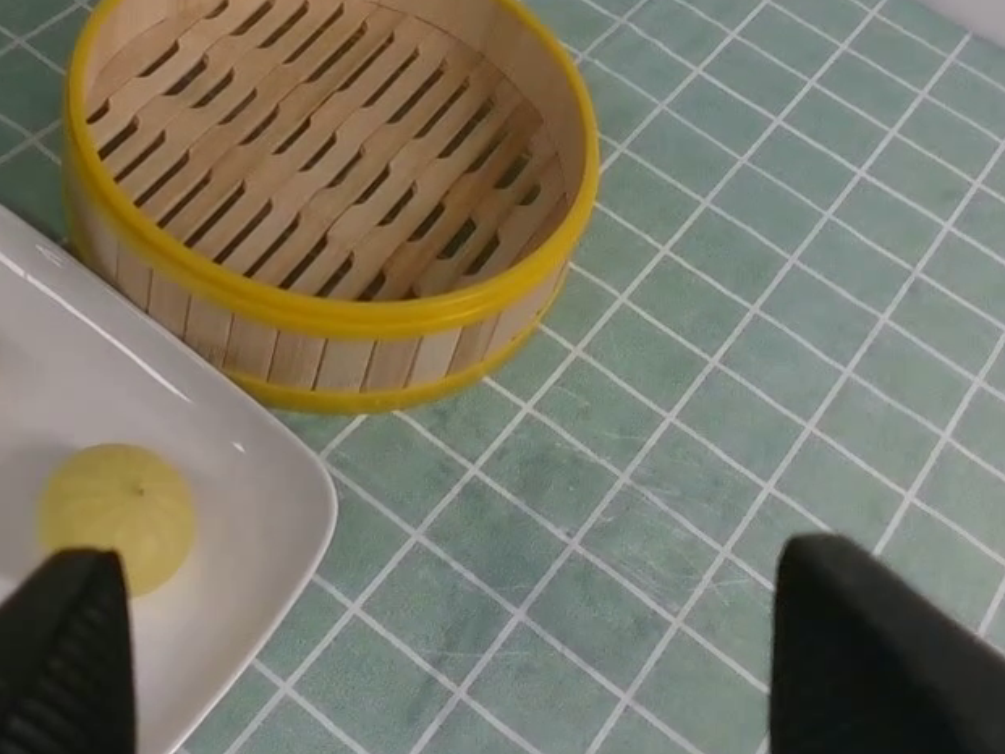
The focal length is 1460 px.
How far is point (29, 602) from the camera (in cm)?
10.3
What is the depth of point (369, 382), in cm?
57.7
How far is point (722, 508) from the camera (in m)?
0.60
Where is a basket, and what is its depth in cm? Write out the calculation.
Pixel: (334, 125)
Edge pixels: (96, 8), (548, 303)
Size in the image = √((548 - 96)² + (303 - 8)²) = 540 px
True size ≈ 22.5 cm
Distance from the camera = focal length × true size / size in the image = 1460 × 22.5 / 540 = 60.8 cm
